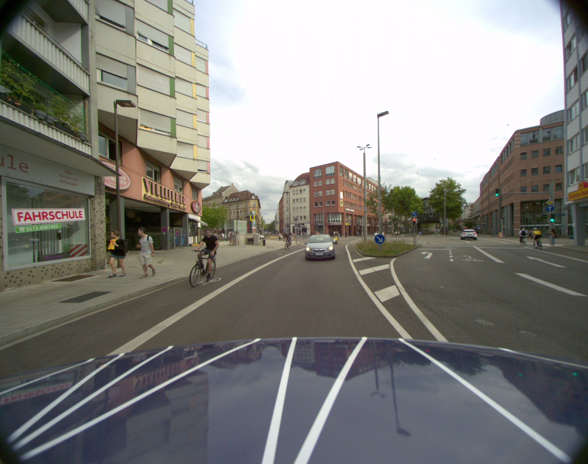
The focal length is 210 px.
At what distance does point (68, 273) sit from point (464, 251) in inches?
927

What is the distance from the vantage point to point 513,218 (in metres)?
45.6

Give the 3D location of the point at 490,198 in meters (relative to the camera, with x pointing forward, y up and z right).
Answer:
(65.75, 11.41, 62.09)

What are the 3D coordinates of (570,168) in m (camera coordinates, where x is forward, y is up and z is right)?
(18.27, 5.78, 24.32)

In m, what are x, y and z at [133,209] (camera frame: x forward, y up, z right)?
(17.25, 2.09, -13.54)

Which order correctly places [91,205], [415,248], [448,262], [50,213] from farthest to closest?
[415,248]
[448,262]
[91,205]
[50,213]

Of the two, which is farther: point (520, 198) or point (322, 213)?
point (322, 213)

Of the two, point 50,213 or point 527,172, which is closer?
point 50,213

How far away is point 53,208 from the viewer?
738 centimetres

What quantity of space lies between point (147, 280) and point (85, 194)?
4.02m

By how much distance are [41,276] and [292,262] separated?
31.0 ft

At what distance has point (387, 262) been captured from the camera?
11.3 metres

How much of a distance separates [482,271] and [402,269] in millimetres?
2962

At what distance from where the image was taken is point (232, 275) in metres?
8.73

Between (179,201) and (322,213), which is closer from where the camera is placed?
(179,201)

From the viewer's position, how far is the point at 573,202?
58.0 ft

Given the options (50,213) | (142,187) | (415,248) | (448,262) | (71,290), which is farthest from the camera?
(415,248)

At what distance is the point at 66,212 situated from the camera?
786 centimetres

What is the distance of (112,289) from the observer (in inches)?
249

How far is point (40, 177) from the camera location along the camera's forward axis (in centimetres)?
615

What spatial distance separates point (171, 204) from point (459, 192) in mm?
84176

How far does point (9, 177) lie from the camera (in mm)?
5415

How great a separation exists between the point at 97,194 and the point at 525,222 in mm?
63432
